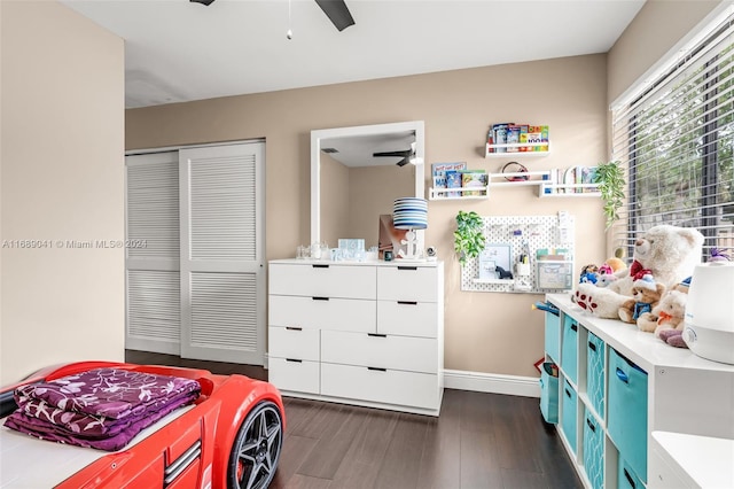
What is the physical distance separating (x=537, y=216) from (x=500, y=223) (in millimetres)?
264

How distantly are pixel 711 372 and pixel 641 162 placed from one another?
1.68 metres

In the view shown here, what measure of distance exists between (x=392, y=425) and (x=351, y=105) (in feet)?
8.09

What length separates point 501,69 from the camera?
2584mm

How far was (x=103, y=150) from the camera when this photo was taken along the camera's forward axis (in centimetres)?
219

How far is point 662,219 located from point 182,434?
98.1 inches

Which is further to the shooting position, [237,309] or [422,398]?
[237,309]

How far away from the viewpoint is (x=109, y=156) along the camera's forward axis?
2.23 metres

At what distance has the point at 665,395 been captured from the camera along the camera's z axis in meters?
0.93

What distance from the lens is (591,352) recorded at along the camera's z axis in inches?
59.5

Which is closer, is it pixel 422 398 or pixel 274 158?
pixel 422 398

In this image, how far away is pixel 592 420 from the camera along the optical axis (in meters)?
1.49

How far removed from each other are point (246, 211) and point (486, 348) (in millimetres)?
2428

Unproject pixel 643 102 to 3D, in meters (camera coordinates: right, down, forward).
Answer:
(1.64, -0.84, 2.02)

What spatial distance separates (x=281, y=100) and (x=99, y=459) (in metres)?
2.83

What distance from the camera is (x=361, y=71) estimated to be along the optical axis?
8.89 ft

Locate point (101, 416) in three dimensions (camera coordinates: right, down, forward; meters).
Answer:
(-0.87, 0.56, 1.11)

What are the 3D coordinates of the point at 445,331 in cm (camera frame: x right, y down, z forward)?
(63, 70, 272)

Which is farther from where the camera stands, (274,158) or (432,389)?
(274,158)

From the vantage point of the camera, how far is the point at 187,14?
6.68 feet

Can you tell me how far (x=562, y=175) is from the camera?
247cm
